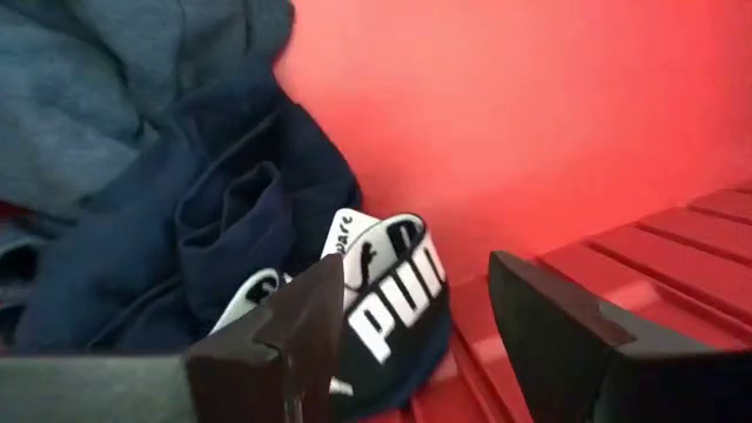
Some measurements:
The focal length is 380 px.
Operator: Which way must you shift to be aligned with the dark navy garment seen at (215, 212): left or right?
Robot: left
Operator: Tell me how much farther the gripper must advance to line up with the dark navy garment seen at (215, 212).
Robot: 0.064 metres
